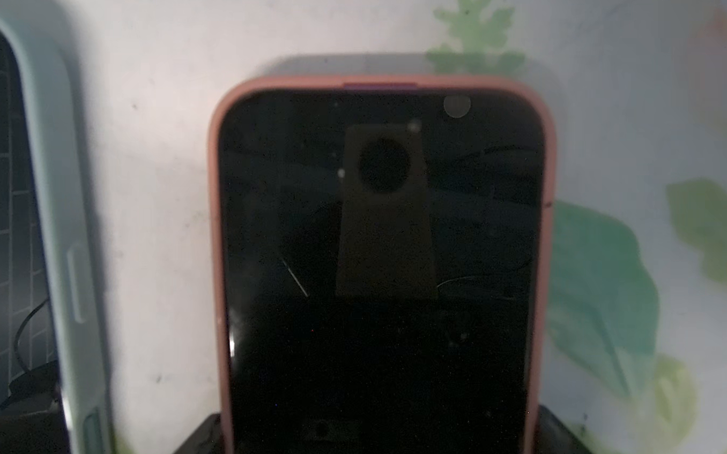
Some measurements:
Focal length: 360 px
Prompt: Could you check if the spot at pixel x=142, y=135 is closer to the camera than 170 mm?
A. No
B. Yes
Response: B.

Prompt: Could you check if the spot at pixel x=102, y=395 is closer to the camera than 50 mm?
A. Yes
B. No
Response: B.

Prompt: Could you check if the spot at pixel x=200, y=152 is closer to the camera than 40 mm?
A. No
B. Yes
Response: A.

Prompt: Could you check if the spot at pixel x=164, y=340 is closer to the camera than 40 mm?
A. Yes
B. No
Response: B.

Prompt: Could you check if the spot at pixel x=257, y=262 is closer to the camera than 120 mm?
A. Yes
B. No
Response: A.

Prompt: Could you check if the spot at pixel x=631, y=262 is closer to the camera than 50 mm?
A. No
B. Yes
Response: A.

